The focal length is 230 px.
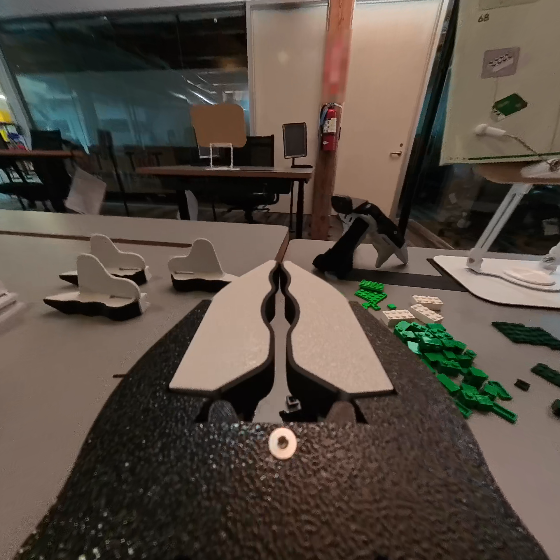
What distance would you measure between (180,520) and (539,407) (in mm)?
271

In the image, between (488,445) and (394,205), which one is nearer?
(488,445)

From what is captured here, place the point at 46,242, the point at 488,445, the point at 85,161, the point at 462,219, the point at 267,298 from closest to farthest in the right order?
1. the point at 267,298
2. the point at 488,445
3. the point at 46,242
4. the point at 462,219
5. the point at 85,161

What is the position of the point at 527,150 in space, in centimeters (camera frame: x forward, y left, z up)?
(26.2, -27.6, 14.5)

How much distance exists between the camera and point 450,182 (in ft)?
9.486

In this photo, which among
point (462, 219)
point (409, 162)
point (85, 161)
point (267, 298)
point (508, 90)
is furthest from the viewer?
point (85, 161)

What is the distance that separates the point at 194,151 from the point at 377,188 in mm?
2882

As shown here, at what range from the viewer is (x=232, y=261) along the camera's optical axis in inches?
13.78

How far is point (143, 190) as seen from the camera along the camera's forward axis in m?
4.139

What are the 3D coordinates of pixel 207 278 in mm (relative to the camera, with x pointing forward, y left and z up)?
(267, 83, 1)

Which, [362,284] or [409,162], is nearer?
[362,284]

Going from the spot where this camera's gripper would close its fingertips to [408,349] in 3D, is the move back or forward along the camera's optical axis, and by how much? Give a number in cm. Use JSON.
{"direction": "back", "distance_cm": 6.8}

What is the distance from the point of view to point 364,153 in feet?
10.886

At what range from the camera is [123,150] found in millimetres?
3890

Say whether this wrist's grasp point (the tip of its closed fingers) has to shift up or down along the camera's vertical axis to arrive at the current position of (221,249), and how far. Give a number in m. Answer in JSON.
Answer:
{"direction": "up", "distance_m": 0.042}

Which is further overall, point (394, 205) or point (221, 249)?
point (394, 205)

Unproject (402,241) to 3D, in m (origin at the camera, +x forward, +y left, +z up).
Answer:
(0.379, -0.199, 0.062)

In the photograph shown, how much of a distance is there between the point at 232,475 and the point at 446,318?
0.320m

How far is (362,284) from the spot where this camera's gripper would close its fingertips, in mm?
227

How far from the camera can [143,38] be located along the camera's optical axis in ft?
10.321

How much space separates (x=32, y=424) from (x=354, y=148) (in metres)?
3.894

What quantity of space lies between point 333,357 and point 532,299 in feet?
1.350

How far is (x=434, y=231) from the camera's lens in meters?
2.965

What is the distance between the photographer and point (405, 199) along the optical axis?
1405mm

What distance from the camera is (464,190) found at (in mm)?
2435

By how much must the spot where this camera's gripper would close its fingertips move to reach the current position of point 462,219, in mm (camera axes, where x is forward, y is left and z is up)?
(2212, -1832, 601)

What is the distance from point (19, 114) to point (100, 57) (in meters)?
1.752
